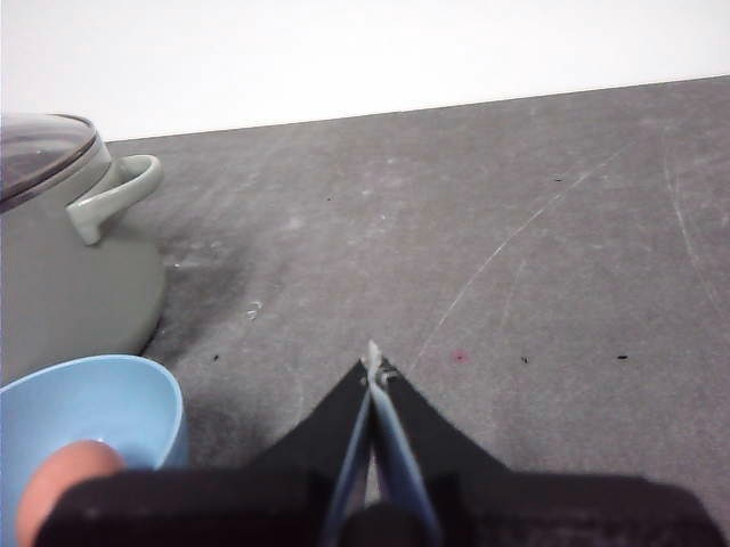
How far is pixel <318, 125> from where the picture was taken (mm)? 762 millimeters
In this photo, does pixel <16, 484> lie less than 500 millimeters from the point the shot was taken from? Yes
Please tell me the depth of pixel <349, 108> as seen from the camera. Report lengths in mm. 766 millimeters
Pixel <349, 108> from pixel <281, 302>, distance (mm)? 463 millimeters
How much distance lies between pixel <16, 484> and pixel <319, 511>, point to point (mm)? 259 millimeters
How far back from the lens is pixel <281, 302> (mm)? 388 millimeters
Tell me how far into the scene pixel <319, 511> sits, measured from the camera. Report lengths in mm. 65 millimeters
Give me the depth of pixel <695, 258>. Report lengths in mm. 362 millimeters
